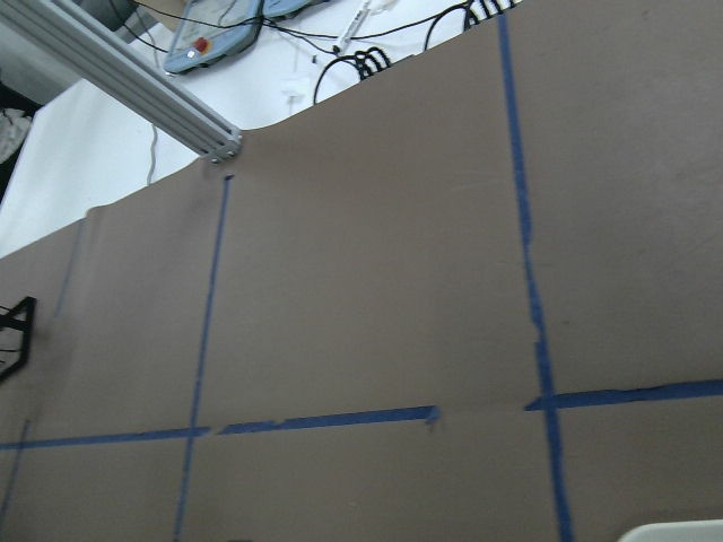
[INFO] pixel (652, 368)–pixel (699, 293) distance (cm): 6.0
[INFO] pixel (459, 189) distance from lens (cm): 49.4
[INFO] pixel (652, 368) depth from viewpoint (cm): 34.8
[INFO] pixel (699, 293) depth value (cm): 34.8
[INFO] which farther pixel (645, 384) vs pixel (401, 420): pixel (401, 420)
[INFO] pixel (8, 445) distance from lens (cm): 81.2
